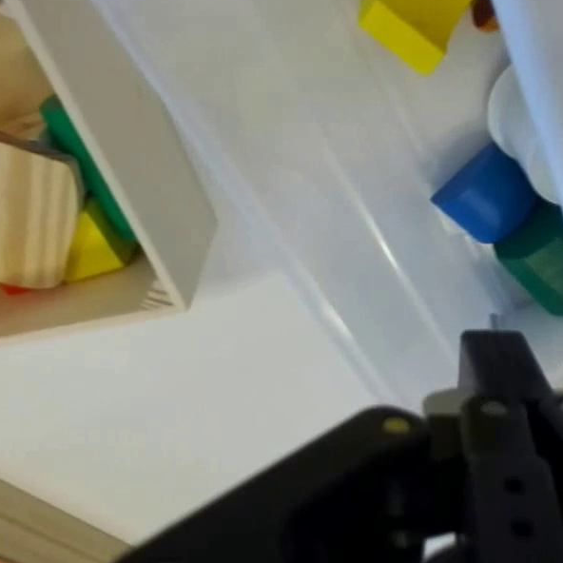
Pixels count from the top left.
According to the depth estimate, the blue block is 27.8 cm from the camera.
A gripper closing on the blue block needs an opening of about 3.3 cm.
